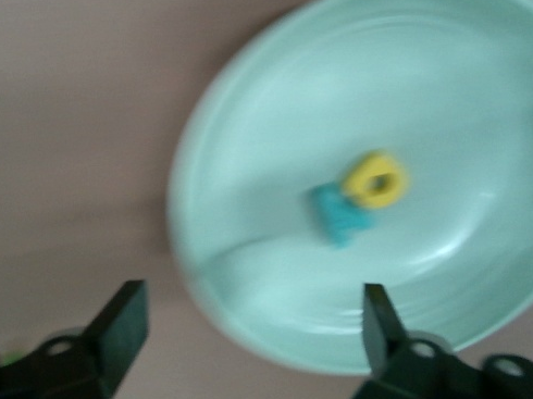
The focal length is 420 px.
What's the fingertip-to-target distance if the target is the green plate near (457, 98)?
~127 mm

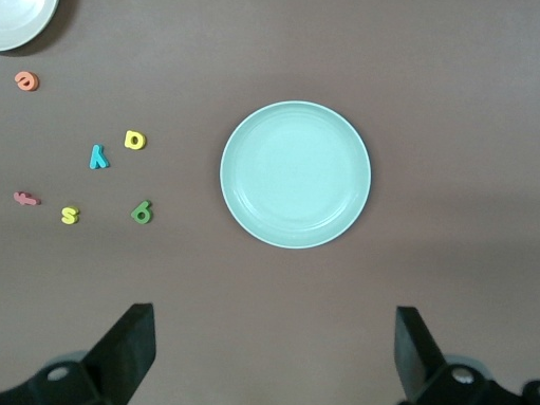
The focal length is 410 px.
What's the fingertip-to-target distance if the target is the green plate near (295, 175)?
~400 mm

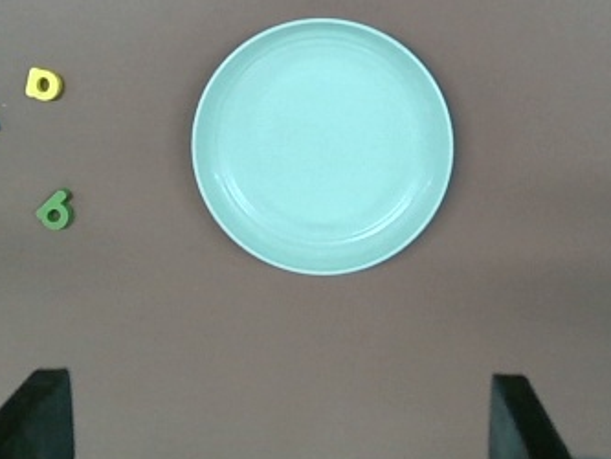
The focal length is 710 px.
What's the fingertip-to-target distance if the target is the green plate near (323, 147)?
~400 mm

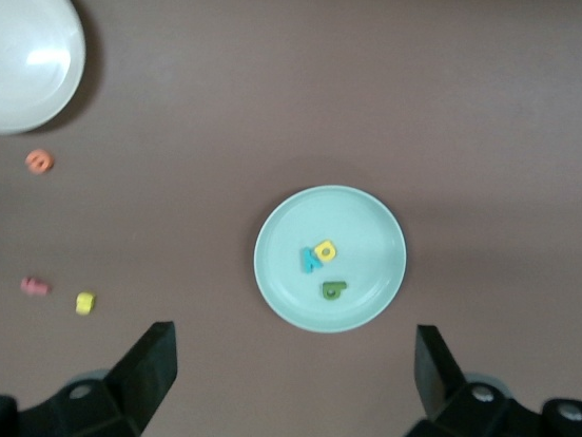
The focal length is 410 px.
What's the fingertip-to-target distance if the target is the green plate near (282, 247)?
~383 mm

